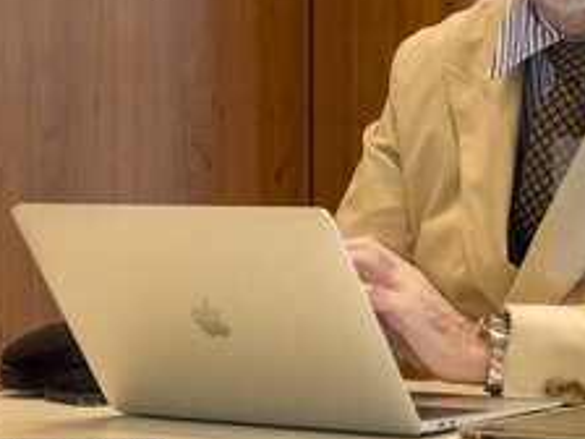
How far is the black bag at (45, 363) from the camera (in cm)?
190.8
